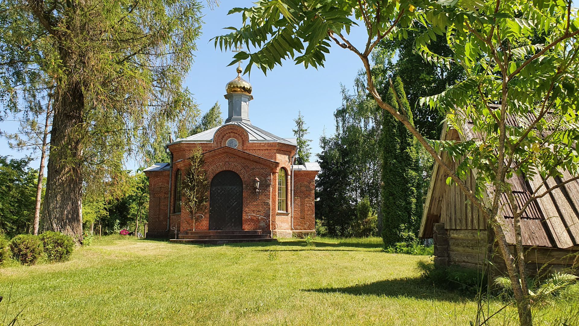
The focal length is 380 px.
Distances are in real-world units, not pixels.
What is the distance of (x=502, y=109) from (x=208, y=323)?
3.66 meters

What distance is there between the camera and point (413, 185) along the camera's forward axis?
49.5 ft

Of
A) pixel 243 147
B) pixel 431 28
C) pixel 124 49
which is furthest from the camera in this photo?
pixel 243 147

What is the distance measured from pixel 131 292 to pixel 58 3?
27.8ft

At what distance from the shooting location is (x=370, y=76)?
8.38 feet

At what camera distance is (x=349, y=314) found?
4.62m

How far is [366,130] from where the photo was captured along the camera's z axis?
28.7 m

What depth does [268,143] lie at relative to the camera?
20250mm

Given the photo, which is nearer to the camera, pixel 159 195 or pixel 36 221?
pixel 36 221

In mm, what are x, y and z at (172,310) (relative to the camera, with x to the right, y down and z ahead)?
(-1515, 1915, 4918)

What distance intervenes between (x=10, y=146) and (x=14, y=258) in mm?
8280

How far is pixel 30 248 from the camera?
8977mm

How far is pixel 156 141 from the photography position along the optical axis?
1189cm

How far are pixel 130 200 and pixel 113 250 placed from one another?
20.0 m

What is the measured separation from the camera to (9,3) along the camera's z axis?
959cm

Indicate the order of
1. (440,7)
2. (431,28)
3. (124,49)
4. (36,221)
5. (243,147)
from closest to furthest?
1. (440,7)
2. (431,28)
3. (124,49)
4. (36,221)
5. (243,147)

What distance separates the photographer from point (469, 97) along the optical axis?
10.9 feet

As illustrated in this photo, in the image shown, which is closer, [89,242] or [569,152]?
[569,152]

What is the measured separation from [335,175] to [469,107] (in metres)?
29.6

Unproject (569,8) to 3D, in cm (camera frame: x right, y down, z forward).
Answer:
(178, -98, 240)

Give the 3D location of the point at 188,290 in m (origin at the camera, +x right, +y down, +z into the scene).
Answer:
(-1.68, 2.12, 6.28)

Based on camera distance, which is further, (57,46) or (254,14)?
(57,46)

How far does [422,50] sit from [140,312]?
4476mm
